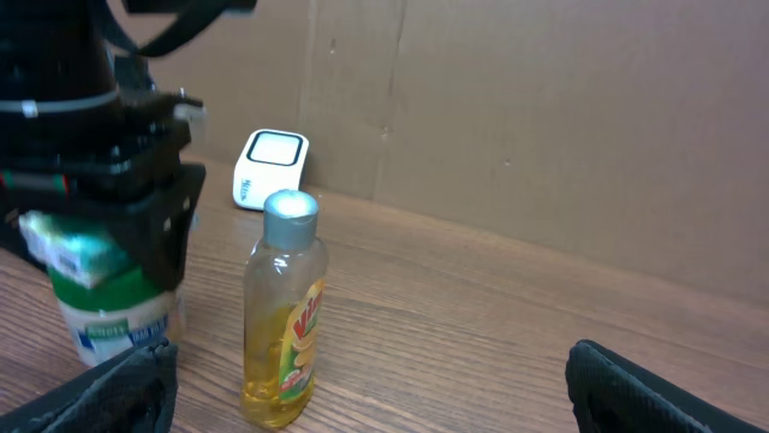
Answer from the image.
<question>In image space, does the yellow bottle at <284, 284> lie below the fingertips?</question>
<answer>No.</answer>
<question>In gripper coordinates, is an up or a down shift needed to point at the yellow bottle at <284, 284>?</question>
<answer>Down.</answer>
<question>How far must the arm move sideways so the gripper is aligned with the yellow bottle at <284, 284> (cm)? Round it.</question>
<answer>Left: 6 centimeters.</answer>
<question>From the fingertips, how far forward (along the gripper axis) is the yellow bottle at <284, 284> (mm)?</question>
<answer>114 millimeters.</answer>
